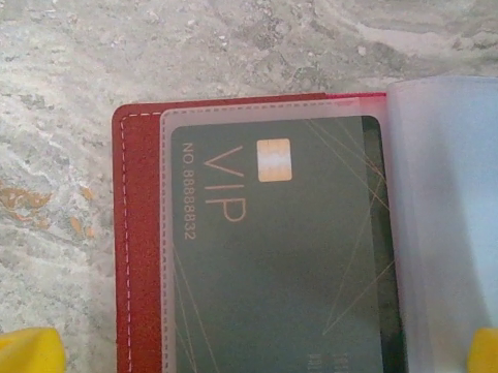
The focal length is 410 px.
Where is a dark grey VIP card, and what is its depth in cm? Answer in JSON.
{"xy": [291, 358], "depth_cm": 9.9}
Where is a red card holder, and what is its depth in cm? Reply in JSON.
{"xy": [135, 123], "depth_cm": 11.3}
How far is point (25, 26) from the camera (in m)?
0.123
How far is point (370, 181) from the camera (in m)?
0.103
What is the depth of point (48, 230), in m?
0.112
